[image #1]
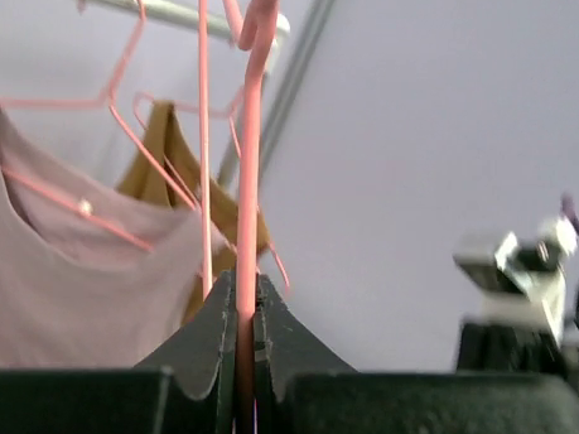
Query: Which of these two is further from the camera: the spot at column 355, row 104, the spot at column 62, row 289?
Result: the spot at column 355, row 104
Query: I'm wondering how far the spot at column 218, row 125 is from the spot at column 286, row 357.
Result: 85.1 cm
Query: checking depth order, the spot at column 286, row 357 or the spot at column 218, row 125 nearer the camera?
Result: the spot at column 286, row 357
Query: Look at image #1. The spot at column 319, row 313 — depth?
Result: 101.3 cm
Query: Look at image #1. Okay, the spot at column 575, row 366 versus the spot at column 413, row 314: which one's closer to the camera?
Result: the spot at column 575, row 366
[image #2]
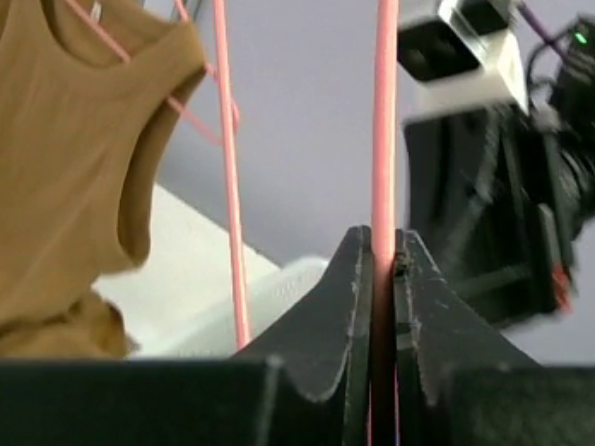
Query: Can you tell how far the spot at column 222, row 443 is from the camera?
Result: 3.9 cm
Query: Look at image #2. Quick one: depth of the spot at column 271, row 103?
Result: 98.5 cm
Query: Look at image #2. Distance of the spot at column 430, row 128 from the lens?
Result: 30.4 cm
